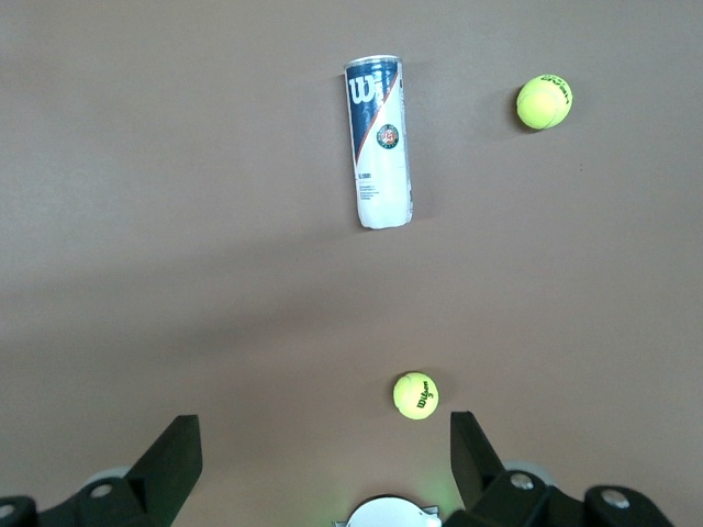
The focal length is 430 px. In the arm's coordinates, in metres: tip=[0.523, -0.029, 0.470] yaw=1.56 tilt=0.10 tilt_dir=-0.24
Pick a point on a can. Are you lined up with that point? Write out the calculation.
Can: at (379, 142)
Spot straight below the gripper: (350, 236)
Gap right in the image ~ 0.039 m
Gap up in the image ~ 0.129 m
Image right, in the arm's axes = (cos(yaw), sin(yaw)) = (cos(1.56), sin(1.56)) = (0.011, 1.000)
Image up, in the arm's axes = (-sin(yaw), cos(yaw)) = (-1.000, 0.011)
Move = gap right * image right + gap up * image up = 0.039 * (0.011, 1.000) + 0.129 * (-1.000, 0.011) = (-0.129, 0.040) m
Goal = tip + move = (0.523, -0.029) + (-0.129, 0.040) = (0.394, 0.011) m
Distance to move = sqrt((-0.129)**2 + 0.040**2) = 0.135 m
Lined up (within 0.02 m)? 0.135 >= 0.02, so no
